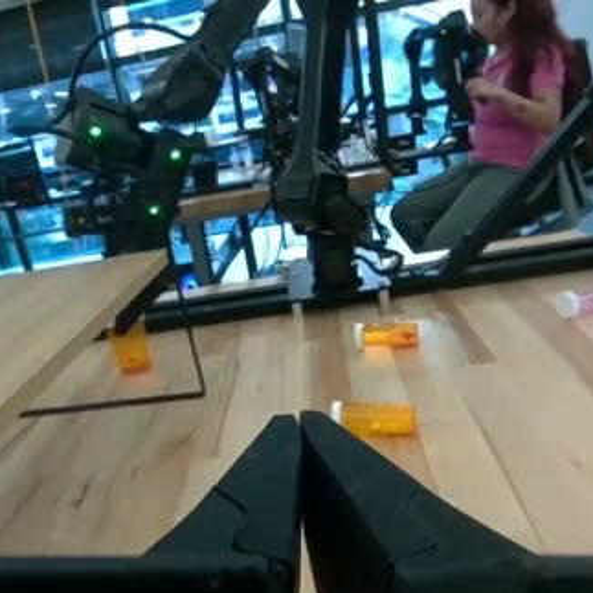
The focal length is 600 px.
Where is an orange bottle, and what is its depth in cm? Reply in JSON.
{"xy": [399, 336], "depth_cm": 60.3}
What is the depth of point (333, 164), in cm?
71.0
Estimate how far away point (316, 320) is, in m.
0.722
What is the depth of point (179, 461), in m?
0.475
